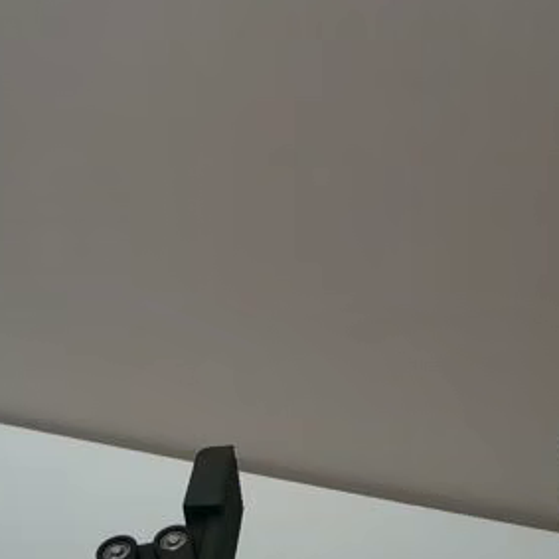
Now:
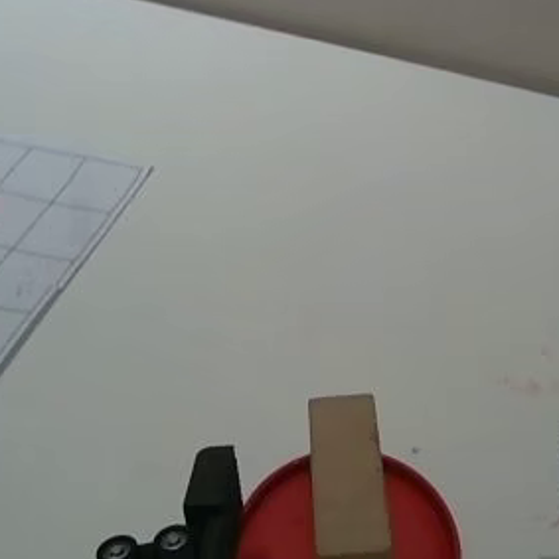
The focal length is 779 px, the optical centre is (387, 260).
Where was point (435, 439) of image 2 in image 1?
out of view
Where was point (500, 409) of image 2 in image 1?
out of view
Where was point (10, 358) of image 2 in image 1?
out of view
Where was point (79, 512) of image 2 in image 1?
out of view
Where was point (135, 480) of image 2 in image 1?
out of view
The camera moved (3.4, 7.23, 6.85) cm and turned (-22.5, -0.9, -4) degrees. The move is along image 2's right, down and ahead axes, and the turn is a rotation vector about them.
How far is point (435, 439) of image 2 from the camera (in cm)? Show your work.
Match in image 1: out of view, so can't triangulate
Depth ≈ 25.3 cm
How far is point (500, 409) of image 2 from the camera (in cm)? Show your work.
Match in image 1: out of view, so can't triangulate
Depth ≈ 26.4 cm
